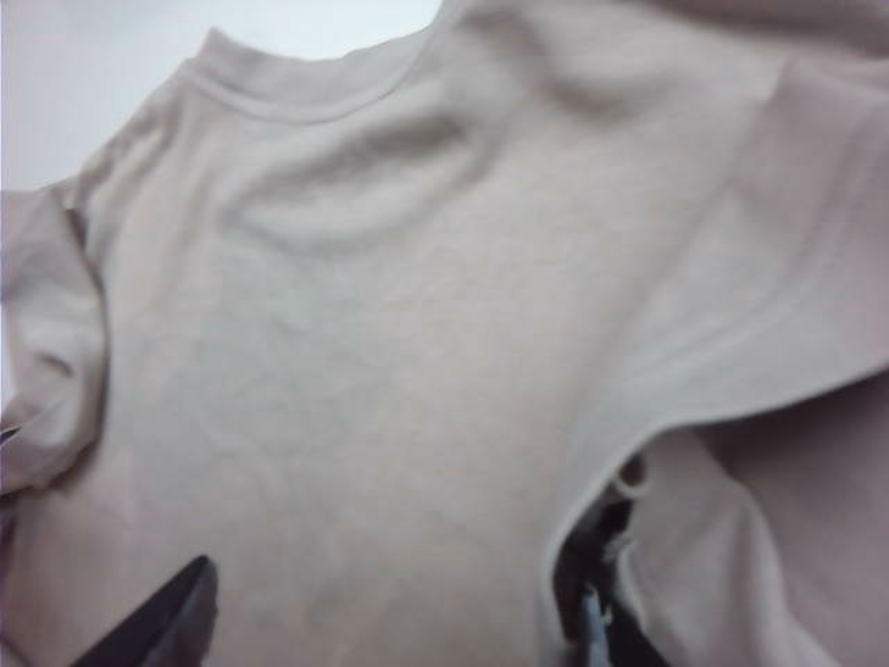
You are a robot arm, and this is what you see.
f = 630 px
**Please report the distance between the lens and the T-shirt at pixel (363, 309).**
Approximately 226 mm.

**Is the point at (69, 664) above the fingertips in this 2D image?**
No.

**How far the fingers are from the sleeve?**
Approximately 335 mm.

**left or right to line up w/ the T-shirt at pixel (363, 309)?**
Left.

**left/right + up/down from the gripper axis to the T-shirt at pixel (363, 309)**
Left by 26 mm, down by 30 mm.

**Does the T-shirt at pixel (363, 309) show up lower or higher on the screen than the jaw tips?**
Higher.

